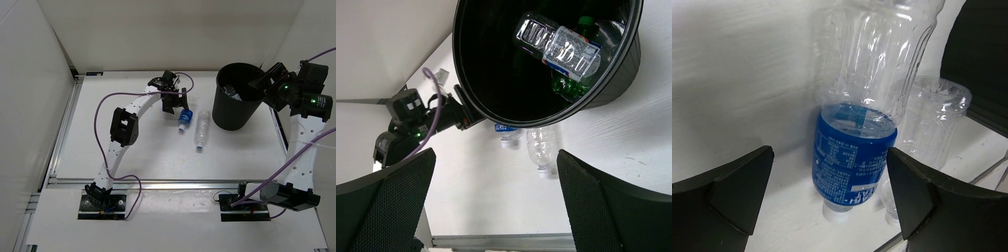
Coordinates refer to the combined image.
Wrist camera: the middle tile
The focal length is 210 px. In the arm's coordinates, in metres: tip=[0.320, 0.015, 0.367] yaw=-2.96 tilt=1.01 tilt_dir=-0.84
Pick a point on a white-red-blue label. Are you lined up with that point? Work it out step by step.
White-red-blue label: pixel (567, 50)
Going straight down, the gripper lands at: (612, 127)
Error right in the image: about -0.036 m
Error up in the image: about 0.128 m
Image right, in the arm's axes = (cos(yaw), sin(yaw)) = (cos(-2.96), sin(-2.96)) = (-0.984, -0.181)
Image up, in the arm's axes = (-sin(yaw), cos(yaw)) = (0.181, -0.984)
Move = error right * image right + error up * image up = -0.036 * (-0.984, -0.181) + 0.128 * (0.181, -0.984) = (0.059, -0.119) m
Target = tip + move = (0.320, 0.015) + (0.059, -0.119) = (0.379, -0.104) m
Distance to move = sqrt(0.059^2 + (-0.119)^2) = 0.133 m
Lined up (within 0.02 m)? 0.133 >= 0.02, so no
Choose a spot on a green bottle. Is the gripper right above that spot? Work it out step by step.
Green bottle: pixel (567, 86)
Going straight down, the gripper lands at: (612, 127)
Error right in the image: about -0.071 m
Error up in the image: about 0.082 m
Image right, in the arm's axes = (cos(yaw), sin(yaw)) = (cos(-2.96), sin(-2.96)) = (-0.984, -0.181)
Image up, in the arm's axes = (-sin(yaw), cos(yaw)) = (0.181, -0.984)
Move = error right * image right + error up * image up = -0.071 * (-0.984, -0.181) + 0.082 * (0.181, -0.984) = (0.085, -0.068) m
Target = tip + move = (0.320, 0.015) + (0.085, -0.068) = (0.405, -0.053) m
Distance to move = sqrt(0.085^2 + (-0.068)^2) = 0.109 m
Lined up (within 0.02 m)? 0.109 >= 0.02, so no
